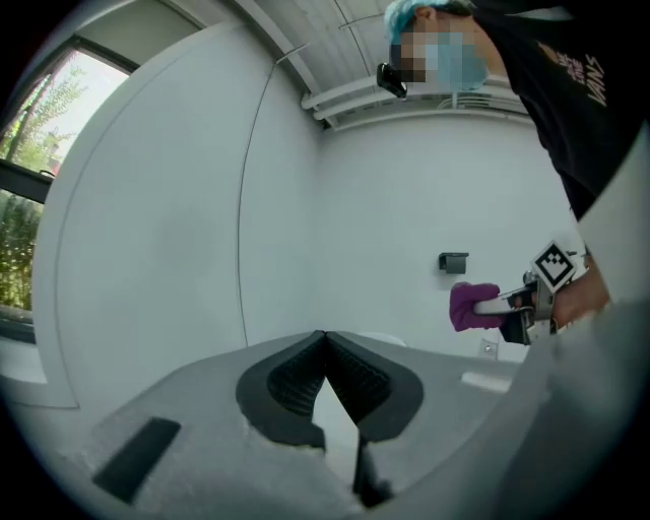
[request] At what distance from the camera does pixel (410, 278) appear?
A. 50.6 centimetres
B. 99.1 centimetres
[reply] B
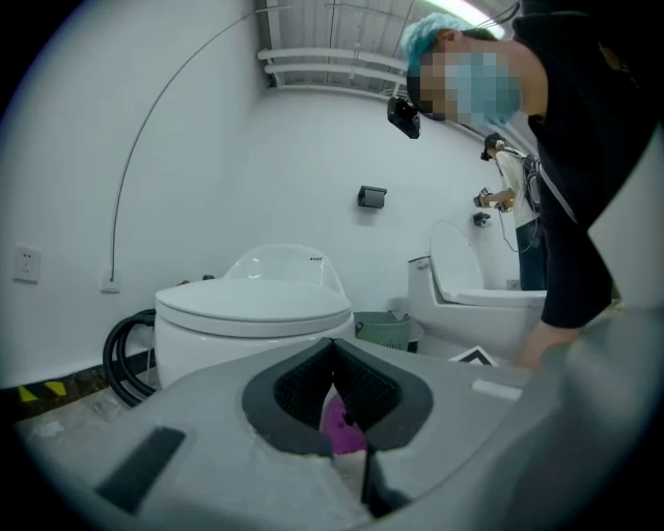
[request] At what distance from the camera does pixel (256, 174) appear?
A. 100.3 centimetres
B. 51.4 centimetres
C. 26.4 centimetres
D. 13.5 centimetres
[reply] A
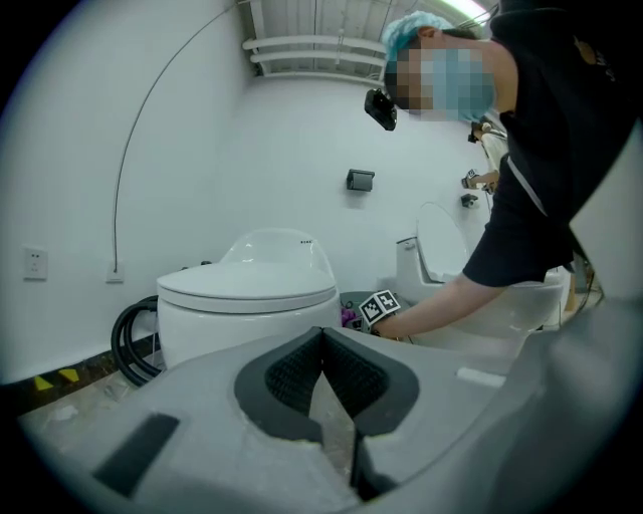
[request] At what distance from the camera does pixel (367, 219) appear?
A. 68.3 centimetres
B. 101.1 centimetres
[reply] B
